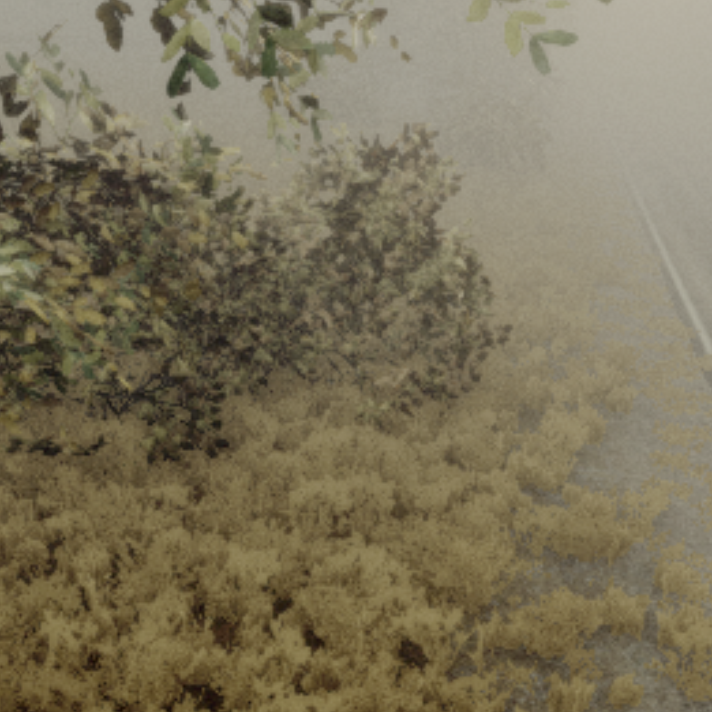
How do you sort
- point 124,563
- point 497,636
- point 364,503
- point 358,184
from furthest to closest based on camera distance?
point 358,184 > point 364,503 > point 124,563 > point 497,636

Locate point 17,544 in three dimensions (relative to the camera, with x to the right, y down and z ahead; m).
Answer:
(-3.23, 1.86, 8.57)

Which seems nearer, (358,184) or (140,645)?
(140,645)

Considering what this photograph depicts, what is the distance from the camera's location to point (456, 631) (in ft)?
24.1

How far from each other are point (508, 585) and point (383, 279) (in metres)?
4.53

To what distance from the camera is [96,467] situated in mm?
9941

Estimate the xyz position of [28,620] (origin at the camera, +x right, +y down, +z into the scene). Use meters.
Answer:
(-2.73, 2.26, 7.39)

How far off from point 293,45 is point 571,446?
827 cm

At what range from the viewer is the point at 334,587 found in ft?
26.7

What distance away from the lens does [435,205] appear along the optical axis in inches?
446

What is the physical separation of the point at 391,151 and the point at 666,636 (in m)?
7.06

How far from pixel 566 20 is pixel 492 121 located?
1639 centimetres

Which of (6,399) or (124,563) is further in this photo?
(6,399)

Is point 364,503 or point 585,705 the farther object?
point 364,503

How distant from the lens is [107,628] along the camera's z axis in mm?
7436

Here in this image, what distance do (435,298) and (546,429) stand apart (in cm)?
246

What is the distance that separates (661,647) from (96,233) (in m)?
6.68

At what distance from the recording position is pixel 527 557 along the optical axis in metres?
8.96

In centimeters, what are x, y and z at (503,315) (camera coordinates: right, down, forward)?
(274, -67, 1600)

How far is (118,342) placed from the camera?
790 cm

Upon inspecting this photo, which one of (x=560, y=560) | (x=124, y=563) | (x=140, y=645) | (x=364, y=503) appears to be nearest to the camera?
(x=140, y=645)
